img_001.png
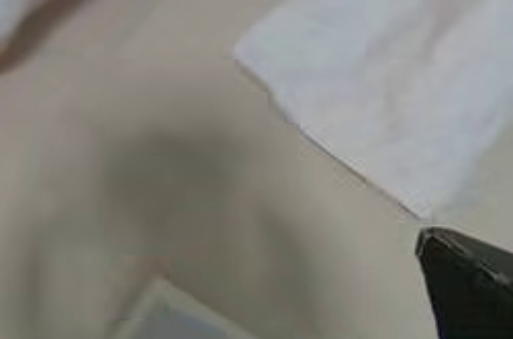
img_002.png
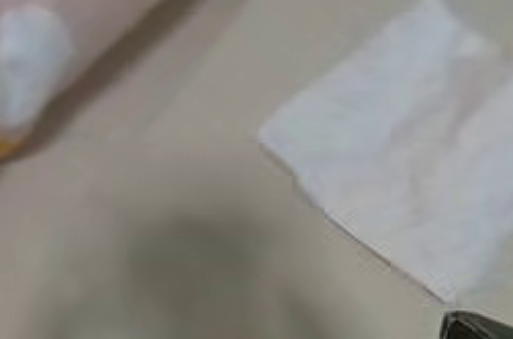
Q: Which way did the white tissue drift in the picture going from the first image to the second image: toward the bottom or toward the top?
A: toward the bottom
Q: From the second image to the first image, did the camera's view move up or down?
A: down
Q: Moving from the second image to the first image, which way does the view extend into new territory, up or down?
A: down
